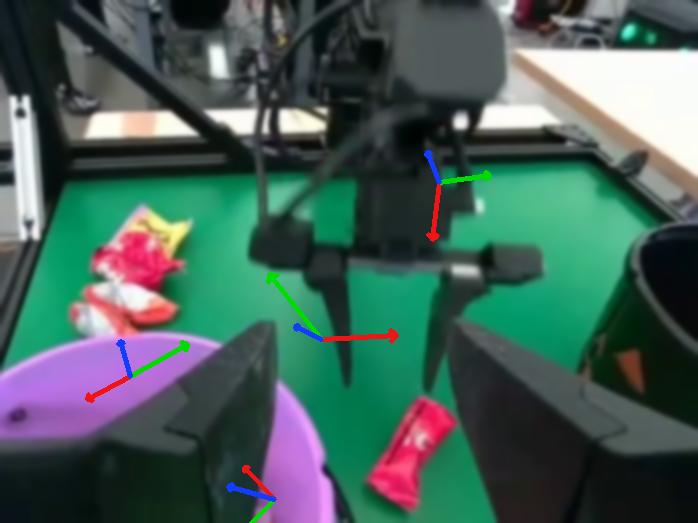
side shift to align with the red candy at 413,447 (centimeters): right 5.6
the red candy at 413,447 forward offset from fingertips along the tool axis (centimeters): 17.1
